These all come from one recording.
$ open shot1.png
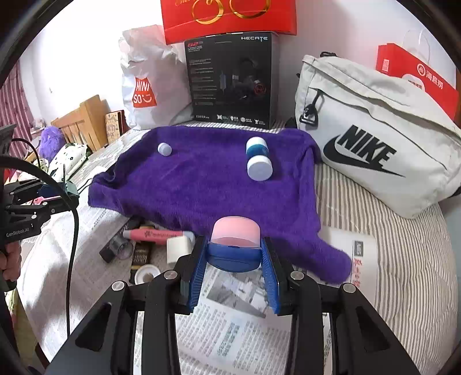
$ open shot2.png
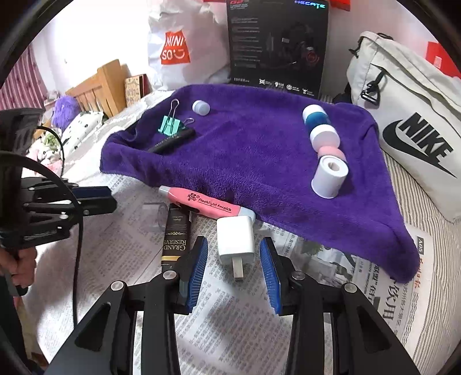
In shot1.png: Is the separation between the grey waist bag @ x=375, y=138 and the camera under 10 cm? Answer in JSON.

{"result": false}

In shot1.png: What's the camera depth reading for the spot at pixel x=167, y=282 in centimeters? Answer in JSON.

{"result_cm": 6.8}

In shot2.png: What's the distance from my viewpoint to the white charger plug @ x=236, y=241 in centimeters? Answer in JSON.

{"result_cm": 11.6}

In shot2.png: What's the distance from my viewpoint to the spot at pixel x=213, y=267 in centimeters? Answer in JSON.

{"result_cm": 12.9}

